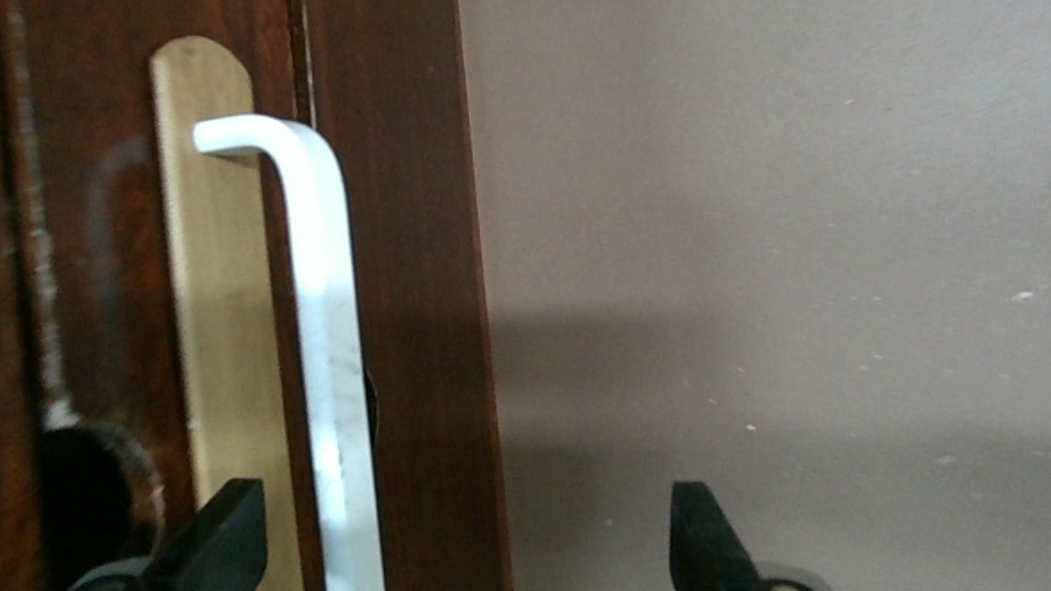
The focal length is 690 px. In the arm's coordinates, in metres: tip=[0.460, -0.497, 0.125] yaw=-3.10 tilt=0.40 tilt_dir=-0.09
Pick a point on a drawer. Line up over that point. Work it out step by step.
Drawer: pixel (220, 354)
Going straight down, the gripper lands at: (608, 394)
Error right in the picture ≈ -0.045 m
Error up in the picture ≈ 0.041 m
Picture right, in the arm's axes = (cos(yaw), sin(yaw)) = (cos(-3.10), sin(-3.10)) = (-0.999, -0.042)
Picture up, in the arm's axes = (-sin(yaw), cos(yaw)) = (0.042, -0.999)
Move = error right × picture right + error up × picture up = -0.045 × (-0.999, -0.042) + 0.041 × (0.042, -0.999) = (0.047, -0.039) m
Target = tip + move = (0.460, -0.497) + (0.047, -0.039) = (0.507, -0.536) m
Distance to move = √(0.047² + (-0.039)²) = 0.061 m
Lined up already (within 0.02 m)? 0.061 ≥ 0.02, so no
